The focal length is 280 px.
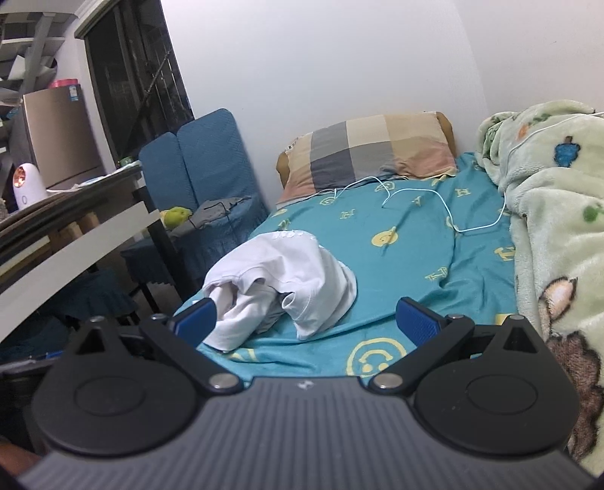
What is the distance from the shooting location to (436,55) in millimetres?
1024

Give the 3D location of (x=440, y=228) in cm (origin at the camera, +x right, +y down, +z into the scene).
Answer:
(29.0, -1.3, 56.7)

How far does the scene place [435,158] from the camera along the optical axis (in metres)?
0.929

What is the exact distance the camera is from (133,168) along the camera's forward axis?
0.805m

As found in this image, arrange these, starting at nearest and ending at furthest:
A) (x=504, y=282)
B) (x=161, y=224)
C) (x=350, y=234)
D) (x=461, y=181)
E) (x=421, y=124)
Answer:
(x=504, y=282)
(x=350, y=234)
(x=461, y=181)
(x=161, y=224)
(x=421, y=124)

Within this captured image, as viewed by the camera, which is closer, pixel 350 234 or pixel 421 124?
pixel 350 234

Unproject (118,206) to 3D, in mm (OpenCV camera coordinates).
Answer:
(-662, -96, 823)

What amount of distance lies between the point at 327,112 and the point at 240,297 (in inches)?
43.81

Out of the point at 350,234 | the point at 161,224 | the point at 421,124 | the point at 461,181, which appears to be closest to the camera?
the point at 350,234

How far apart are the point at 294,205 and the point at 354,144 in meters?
0.356

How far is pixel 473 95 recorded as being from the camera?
105.5 cm

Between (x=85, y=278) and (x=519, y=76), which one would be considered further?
(x=85, y=278)

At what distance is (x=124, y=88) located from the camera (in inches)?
59.74

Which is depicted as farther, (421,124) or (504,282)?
(421,124)

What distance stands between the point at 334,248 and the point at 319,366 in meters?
0.337

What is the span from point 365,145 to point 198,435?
1.122 metres

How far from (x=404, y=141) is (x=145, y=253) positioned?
4.153 ft

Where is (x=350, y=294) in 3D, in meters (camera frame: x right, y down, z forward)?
(0.064, 0.092, 0.419)

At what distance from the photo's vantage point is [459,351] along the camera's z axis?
0.073 m

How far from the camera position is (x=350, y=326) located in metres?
0.358

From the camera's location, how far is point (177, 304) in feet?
4.745

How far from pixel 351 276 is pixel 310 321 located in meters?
0.134

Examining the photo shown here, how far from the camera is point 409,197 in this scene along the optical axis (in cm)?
76.9
